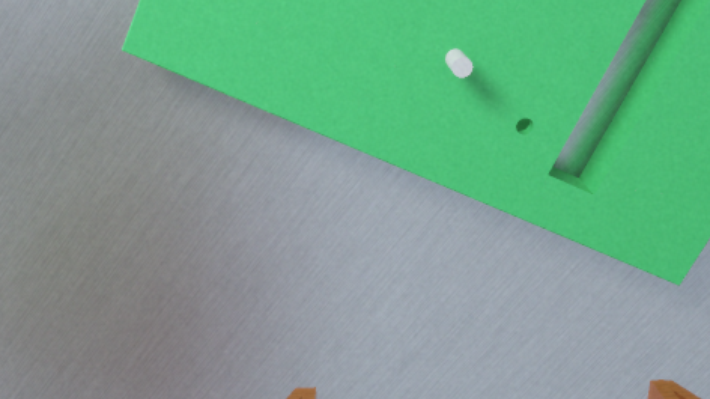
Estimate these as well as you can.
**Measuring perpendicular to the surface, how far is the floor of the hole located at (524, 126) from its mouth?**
0.4 cm

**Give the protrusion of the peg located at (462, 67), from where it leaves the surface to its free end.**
1.3 cm

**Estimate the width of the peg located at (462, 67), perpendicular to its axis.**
0.6 cm

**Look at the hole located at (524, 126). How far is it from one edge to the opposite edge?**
0.6 cm

